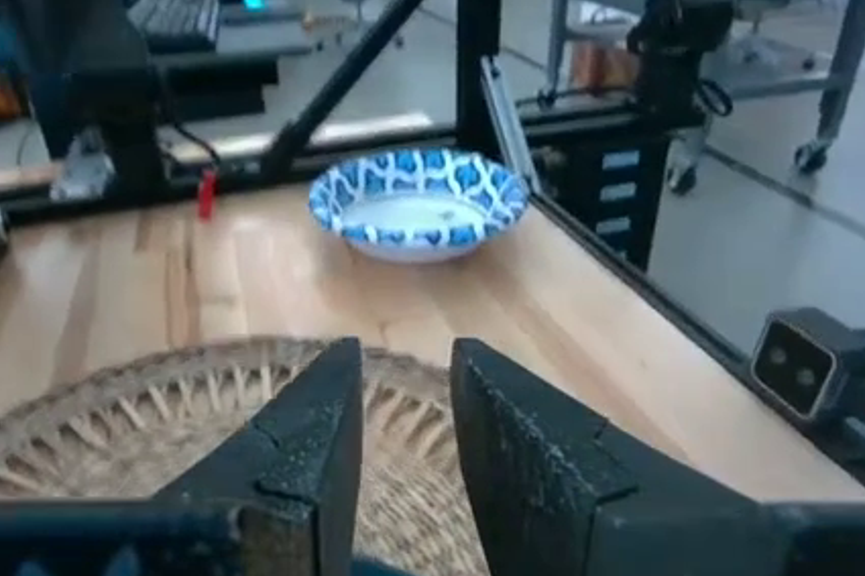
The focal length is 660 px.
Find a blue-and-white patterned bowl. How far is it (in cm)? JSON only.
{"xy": [416, 204], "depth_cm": 61.8}
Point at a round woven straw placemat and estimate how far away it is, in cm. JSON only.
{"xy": [104, 438], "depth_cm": 36.7}
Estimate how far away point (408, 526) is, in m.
0.30
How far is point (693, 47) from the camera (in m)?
0.73
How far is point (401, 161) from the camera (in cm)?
63.9
